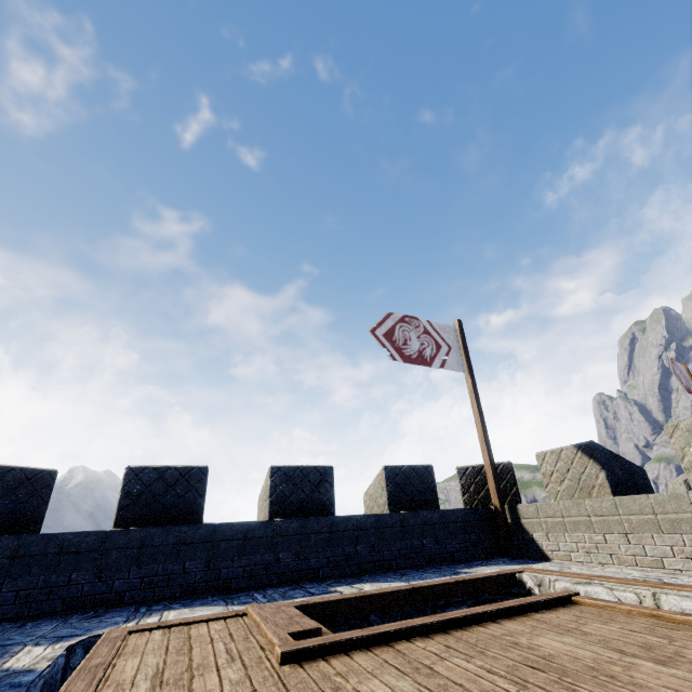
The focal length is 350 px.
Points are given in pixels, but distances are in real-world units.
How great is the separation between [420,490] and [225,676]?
19.9ft

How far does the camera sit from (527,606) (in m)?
3.52

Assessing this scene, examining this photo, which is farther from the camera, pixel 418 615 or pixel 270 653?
pixel 418 615

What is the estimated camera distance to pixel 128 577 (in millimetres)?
5188

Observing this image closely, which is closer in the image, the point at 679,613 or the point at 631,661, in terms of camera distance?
the point at 631,661

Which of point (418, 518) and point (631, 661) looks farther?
point (418, 518)

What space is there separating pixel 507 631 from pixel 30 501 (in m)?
6.90

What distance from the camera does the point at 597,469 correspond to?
6.34 metres

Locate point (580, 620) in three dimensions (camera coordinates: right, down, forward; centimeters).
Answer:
(215, 252, 318)

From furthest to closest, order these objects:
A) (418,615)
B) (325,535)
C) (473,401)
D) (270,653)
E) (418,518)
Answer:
(473,401), (418,518), (325,535), (418,615), (270,653)

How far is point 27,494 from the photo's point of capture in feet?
18.0

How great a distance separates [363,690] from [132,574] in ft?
15.5

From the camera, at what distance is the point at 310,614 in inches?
171

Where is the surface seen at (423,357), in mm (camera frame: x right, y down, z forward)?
(1924, 282, 8609)

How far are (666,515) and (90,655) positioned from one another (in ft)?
23.9

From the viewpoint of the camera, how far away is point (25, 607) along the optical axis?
4672 mm

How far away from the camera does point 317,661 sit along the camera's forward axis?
2.64m

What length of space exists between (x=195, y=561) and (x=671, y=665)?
19.1 feet

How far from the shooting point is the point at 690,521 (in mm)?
4875

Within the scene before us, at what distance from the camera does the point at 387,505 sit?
295 inches

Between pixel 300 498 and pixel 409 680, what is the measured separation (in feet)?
16.0

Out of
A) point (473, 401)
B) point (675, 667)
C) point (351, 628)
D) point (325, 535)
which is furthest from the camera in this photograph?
point (473, 401)

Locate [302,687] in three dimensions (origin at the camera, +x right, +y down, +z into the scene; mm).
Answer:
(-283, 2205, 2236)
